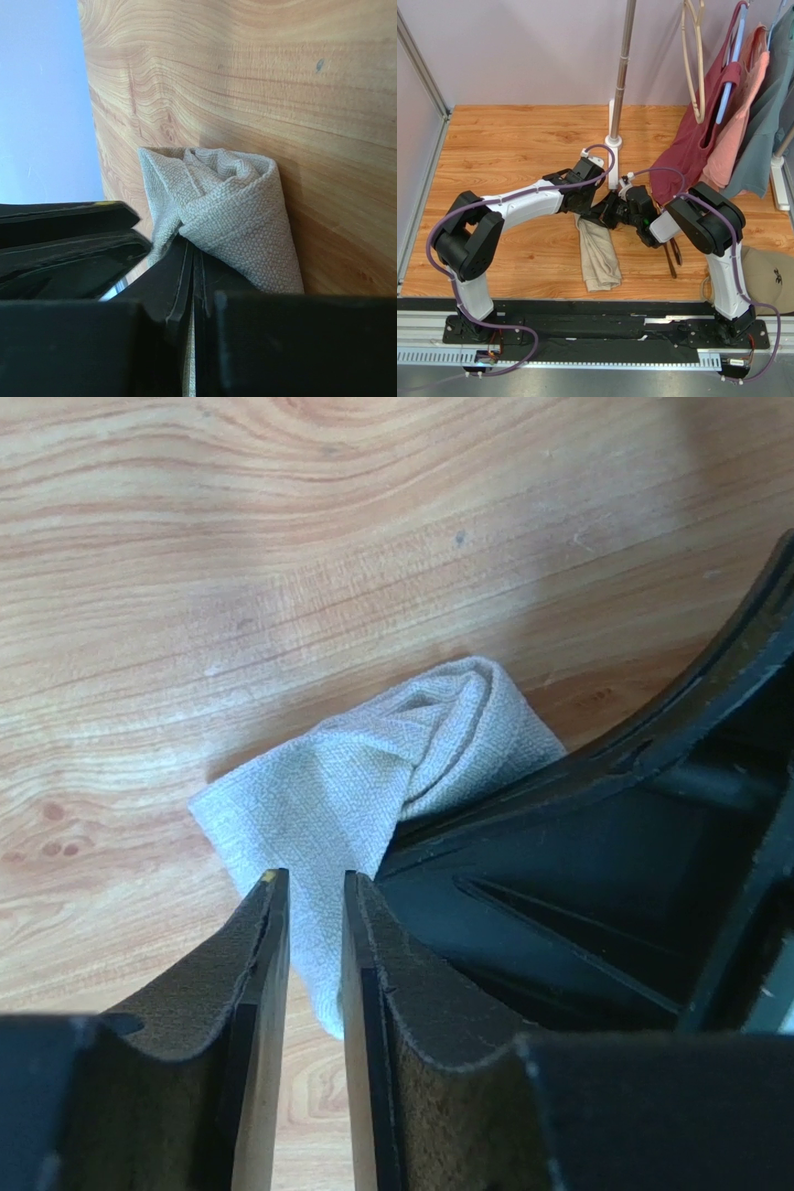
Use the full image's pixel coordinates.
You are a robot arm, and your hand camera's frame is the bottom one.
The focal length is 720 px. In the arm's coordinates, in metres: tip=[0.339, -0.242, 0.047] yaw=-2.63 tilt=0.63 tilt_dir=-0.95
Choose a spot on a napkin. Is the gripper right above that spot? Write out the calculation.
Napkin: pixel (384, 768)
Spot straight below the gripper: (321, 872)
Gap right in the image ≈ 0.013 m
Gap up in the image ≈ 0.024 m
Image right, in the arm's axes = (cos(yaw), sin(yaw)) = (cos(-2.63), sin(-2.63)) = (-0.872, -0.490)
Image up, in the arm's axes = (-sin(yaw), cos(yaw)) = (0.490, -0.872)
Move = gap right * image right + gap up * image up = 0.013 * (-0.872, -0.490) + 0.024 * (0.490, -0.872) = (0.000, -0.027) m
Goal = tip + move = (0.339, -0.242) + (0.000, -0.027) = (0.339, -0.269) m
Length of the move = sqrt(0.000^2 + (-0.027)^2) = 0.027 m
Lined up (within 0.02 m)? 0.027 >= 0.02, so no
